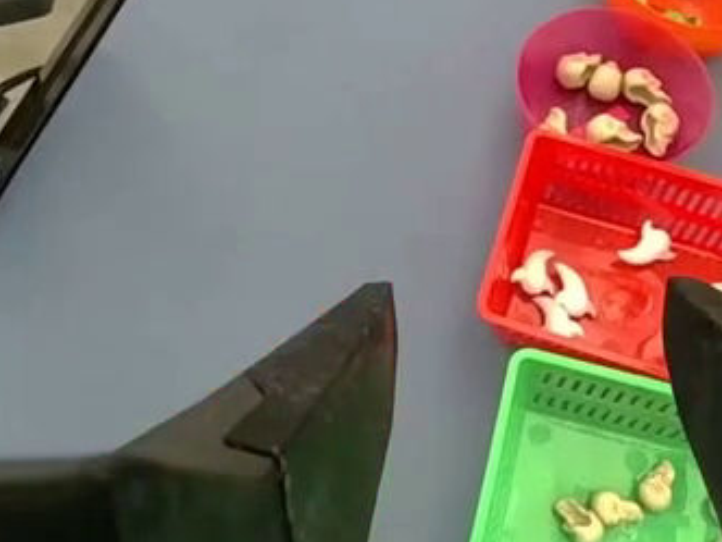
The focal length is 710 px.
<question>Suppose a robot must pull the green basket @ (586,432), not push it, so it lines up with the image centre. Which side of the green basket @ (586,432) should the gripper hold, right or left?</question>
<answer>left</answer>
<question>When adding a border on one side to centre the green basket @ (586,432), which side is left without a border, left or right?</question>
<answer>left</answer>
